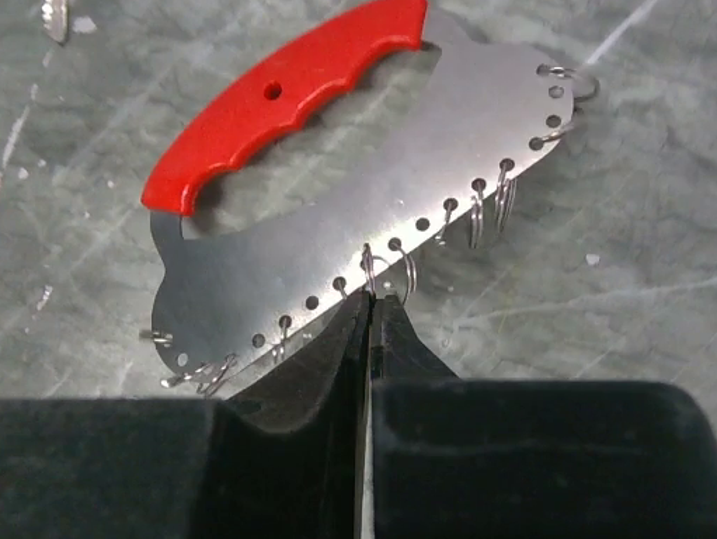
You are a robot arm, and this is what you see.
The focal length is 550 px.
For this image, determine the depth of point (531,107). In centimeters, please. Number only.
15.9

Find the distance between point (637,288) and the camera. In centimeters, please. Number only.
17.6

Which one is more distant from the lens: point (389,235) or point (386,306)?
point (389,235)

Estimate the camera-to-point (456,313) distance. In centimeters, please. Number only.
18.7

